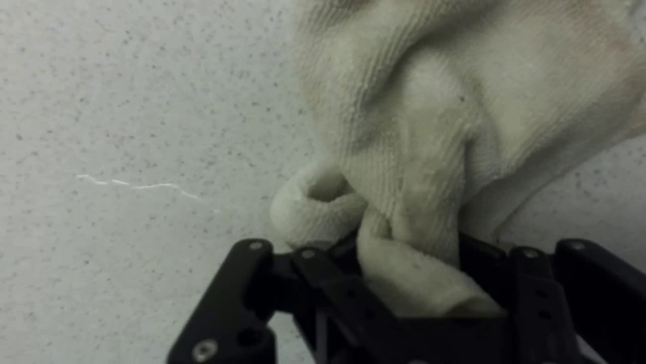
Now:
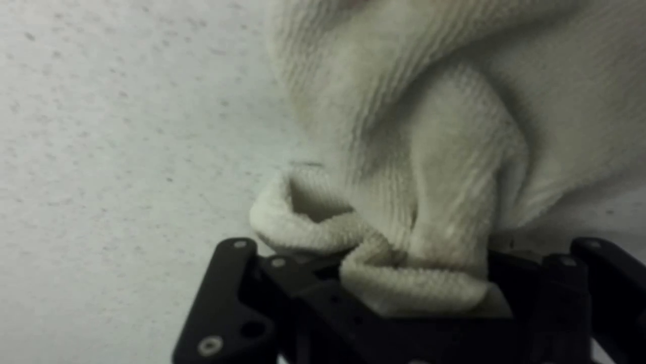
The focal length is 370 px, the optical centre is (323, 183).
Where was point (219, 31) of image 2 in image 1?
[159, 171]
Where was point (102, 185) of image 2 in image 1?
[21, 254]
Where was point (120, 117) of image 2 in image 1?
[62, 206]
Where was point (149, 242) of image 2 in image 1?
[43, 311]
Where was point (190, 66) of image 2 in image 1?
[131, 186]
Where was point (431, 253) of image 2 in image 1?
moved
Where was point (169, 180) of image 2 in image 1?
[84, 262]
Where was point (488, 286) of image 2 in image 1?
on the gripper
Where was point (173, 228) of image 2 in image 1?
[72, 302]
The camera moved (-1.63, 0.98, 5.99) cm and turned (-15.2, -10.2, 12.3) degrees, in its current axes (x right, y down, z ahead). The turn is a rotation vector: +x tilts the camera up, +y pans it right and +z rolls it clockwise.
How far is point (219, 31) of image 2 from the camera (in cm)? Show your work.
Match in image 1: (159, 171)
Lens distortion: small
With the camera's turn undone = (159, 171) rotated by (15.2, 10.2, -12.3) degrees = (220, 102)
Parallax in y = 102 - 31 = 71 px
Pixels from centre = 102 - 183 = -81 px
Depth = (focal length * move down - pixels from centre * move ahead) / parallax = (370 * 0.98 - (-81) * 5.99) / 71 = (362.6 - (-485.19)) / 71 = 847.79 / 71 = 11.9 cm
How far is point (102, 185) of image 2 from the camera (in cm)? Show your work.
Match in image 1: (21, 254)
Lens distortion: small
With the camera's turn undone = (21, 254) rotated by (15.2, 10.2, -12.3) degrees = (133, 201)
Parallax in x = 133 - 102 = 31 px
Pixels from centre = 133 - 323 = -190 px
Depth = (focal length * move right - pixels from centre * move ahead) / parallax = (370 * (-1.63) - (-190) * 5.99) / 31 = (-603.1 - (-1138.1)) / 31 = 535 / 31 = 17.3 cm
